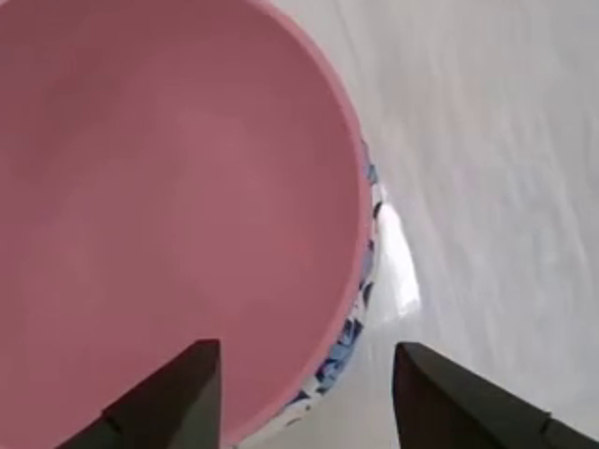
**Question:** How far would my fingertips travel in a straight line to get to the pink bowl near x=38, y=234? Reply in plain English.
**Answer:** From the fingertips, the distance to the pink bowl comes to 5.7 inches.

